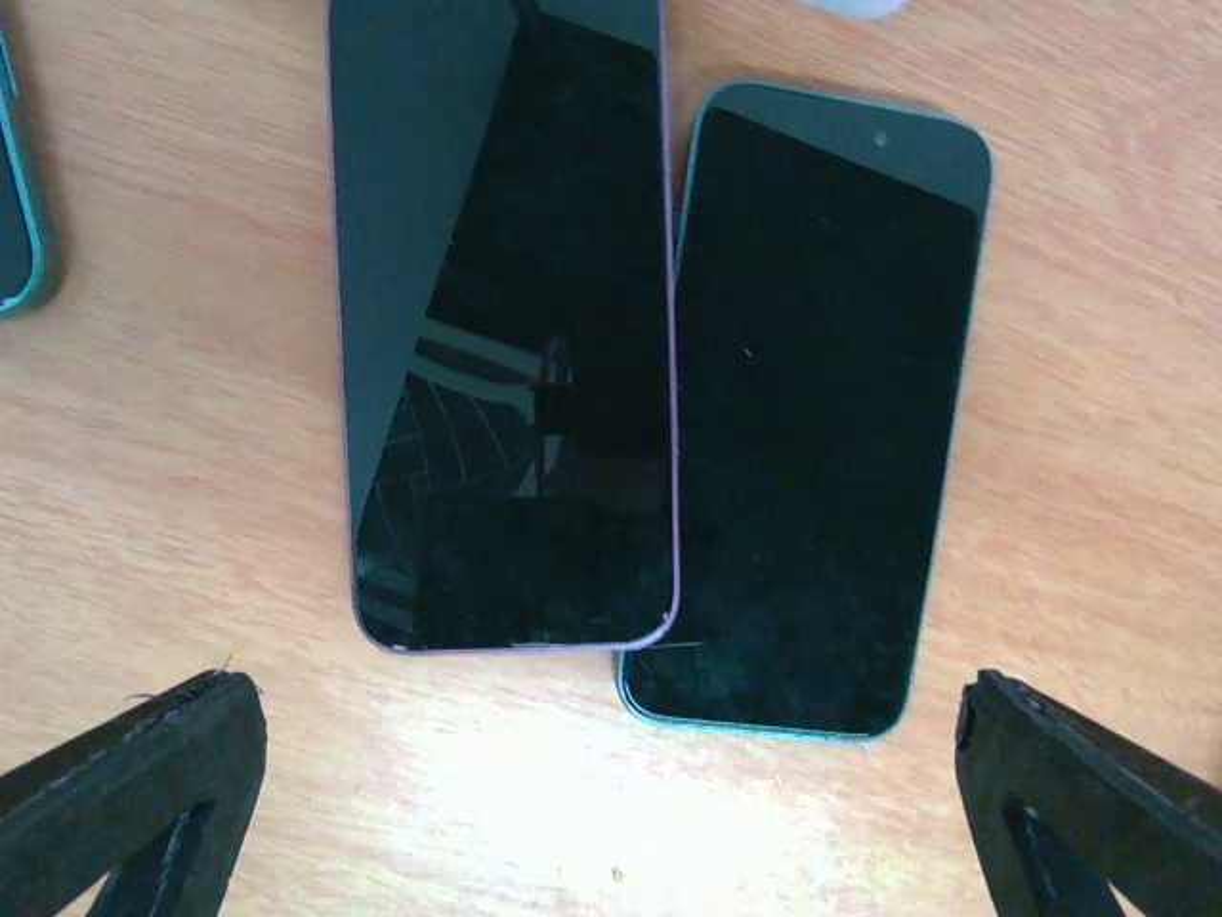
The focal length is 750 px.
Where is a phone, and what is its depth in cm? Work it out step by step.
Position in the image: (833, 224)
Edge pixels: (761, 730), (849, 100)
Size in the image = sqrt((849 - 761)^2 + (730 - 100)^2) = 636 px
True size: about 14.5 cm
Distance from the camera = focal length * true size / size in the image = 750 * 14.5 / 636 = 17.1 cm
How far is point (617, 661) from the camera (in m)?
0.172
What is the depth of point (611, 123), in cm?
15.7
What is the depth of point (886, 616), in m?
0.175
